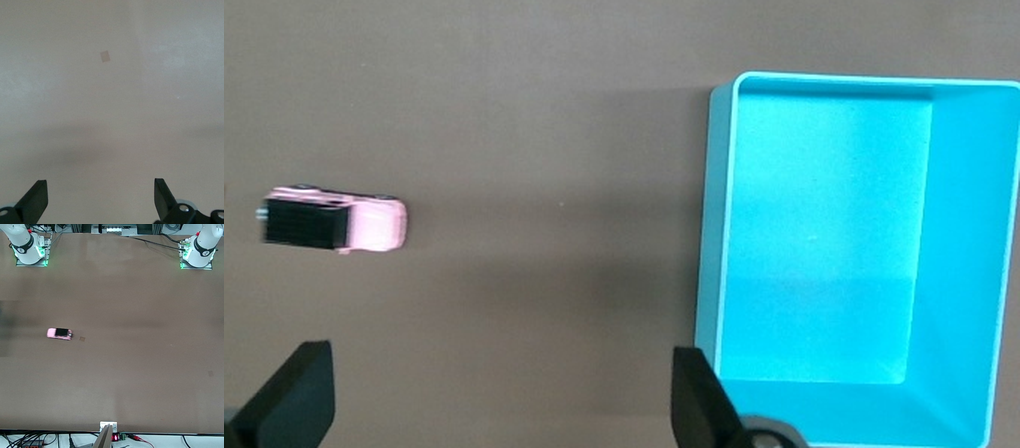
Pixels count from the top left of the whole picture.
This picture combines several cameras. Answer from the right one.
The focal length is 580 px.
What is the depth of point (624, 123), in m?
0.576
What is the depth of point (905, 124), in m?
0.573
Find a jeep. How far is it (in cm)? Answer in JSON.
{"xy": [340, 224], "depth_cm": 50.7}
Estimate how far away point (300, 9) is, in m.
0.570
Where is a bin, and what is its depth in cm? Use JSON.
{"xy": [716, 239], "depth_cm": 50.9}
